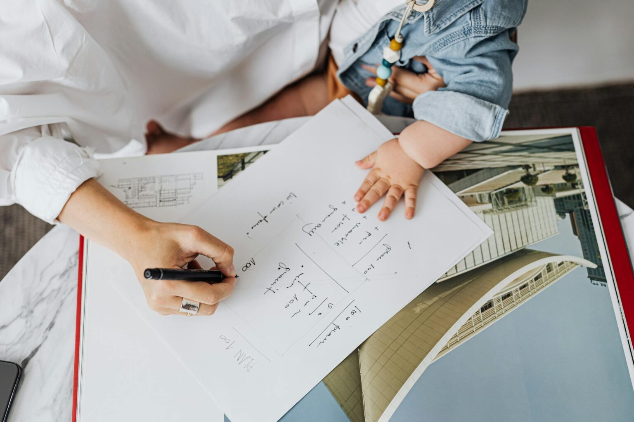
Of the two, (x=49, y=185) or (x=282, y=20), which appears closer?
(x=49, y=185)

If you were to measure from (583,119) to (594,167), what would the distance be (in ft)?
2.30

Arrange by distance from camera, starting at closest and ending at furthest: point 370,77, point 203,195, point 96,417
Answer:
point 96,417 < point 203,195 < point 370,77

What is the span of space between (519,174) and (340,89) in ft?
1.03

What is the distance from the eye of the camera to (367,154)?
554mm

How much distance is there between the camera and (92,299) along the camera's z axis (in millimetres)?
490

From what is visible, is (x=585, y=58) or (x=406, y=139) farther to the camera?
(x=585, y=58)

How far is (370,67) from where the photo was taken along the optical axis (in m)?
0.65

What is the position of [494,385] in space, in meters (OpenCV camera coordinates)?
(0.19, 0.19, 0.47)

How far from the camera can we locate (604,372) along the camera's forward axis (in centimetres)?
47

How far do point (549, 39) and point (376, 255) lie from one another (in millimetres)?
984

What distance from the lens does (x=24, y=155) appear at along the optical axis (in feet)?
1.59

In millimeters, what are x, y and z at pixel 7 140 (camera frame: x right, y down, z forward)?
(-350, -80, 483)

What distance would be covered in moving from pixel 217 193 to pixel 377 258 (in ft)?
0.70

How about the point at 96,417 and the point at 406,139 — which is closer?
the point at 96,417

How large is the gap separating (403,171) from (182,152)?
290 mm

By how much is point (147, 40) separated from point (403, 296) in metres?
0.48

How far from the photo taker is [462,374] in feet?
1.53

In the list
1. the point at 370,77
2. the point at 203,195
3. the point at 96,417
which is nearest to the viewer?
the point at 96,417

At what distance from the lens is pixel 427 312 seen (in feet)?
1.59

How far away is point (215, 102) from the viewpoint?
2.34 feet

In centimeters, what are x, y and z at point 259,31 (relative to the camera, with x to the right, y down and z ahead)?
(-8, -25, 60)

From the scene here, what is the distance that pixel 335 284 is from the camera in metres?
0.49
